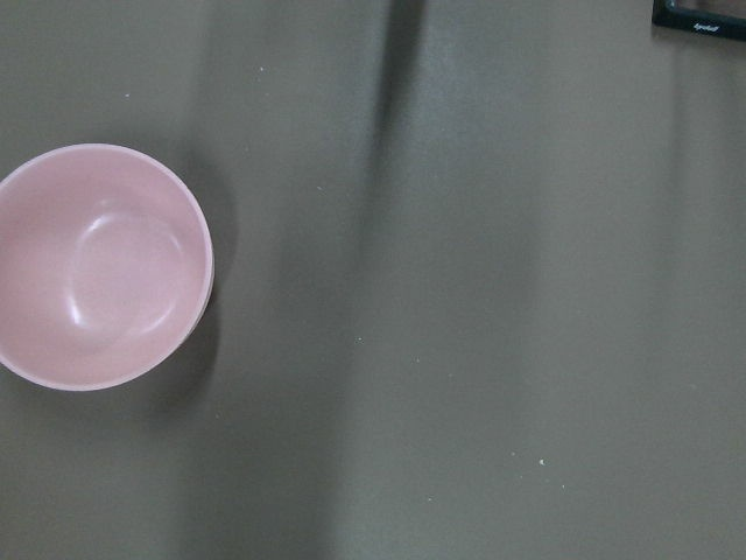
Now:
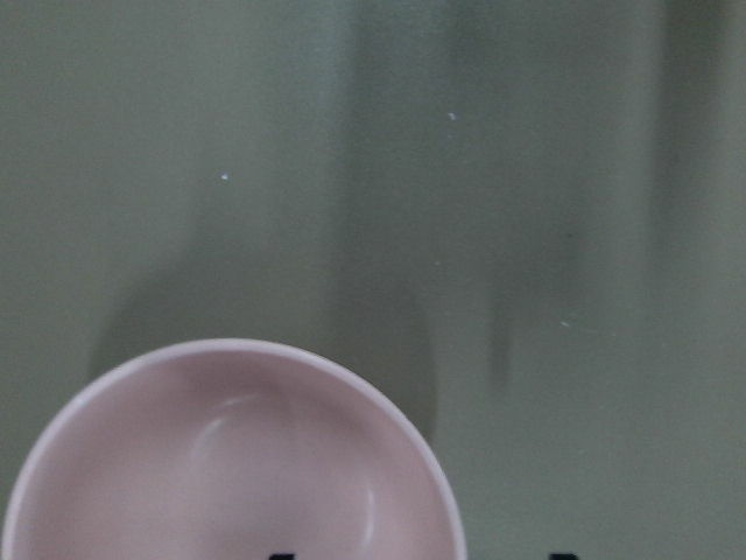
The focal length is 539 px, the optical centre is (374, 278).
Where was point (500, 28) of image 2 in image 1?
[293, 23]
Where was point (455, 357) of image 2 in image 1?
[254, 205]
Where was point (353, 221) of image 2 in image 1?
[199, 124]
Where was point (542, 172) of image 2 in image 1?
[312, 102]
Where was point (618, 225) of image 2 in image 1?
[356, 134]
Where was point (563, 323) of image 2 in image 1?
[321, 188]
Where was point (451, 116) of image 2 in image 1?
[261, 68]
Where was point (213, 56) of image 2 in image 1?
[126, 31]
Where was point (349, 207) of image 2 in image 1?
[197, 116]
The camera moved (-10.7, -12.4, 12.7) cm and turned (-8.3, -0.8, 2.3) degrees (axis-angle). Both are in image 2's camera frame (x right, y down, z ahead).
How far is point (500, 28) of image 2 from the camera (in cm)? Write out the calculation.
Match in image 1: (293, 23)
Lens distortion: small
Corrected for the turn = (293, 23) rotated by (8.3, 0.8, -2.3) degrees = (282, -76)
Shift in x = 282 - 500 = -218 px
Pixels from centre = 282 - 374 = -92 px
Depth = (focal length * move right - pixels from centre * move ahead) / shift = (539 * (-10.7) - (-92) * 12.7) / (-218) = (-5767.3 - (-1168.4)) / (-218) = -4598.9 / (-218) = 21.1 cm
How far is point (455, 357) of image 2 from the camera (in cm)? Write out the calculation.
Match in image 1: (254, 205)
Lens distortion: small
Corrected for the turn = (254, 205) rotated by (8.3, 0.8, -2.3) degrees = (254, 129)
Shift in y = 129 - 357 = -228 px
Pixels from centre = 129 - 278 = -149 px
Depth = (focal length * move down - pixels from centre * move ahead) / shift = (539 * (-12.4) - (-149) * 12.7) / (-228) = (-6683.6 - (-1892.3)) / (-228) = -4791.3 / (-228) = 21.0 cm
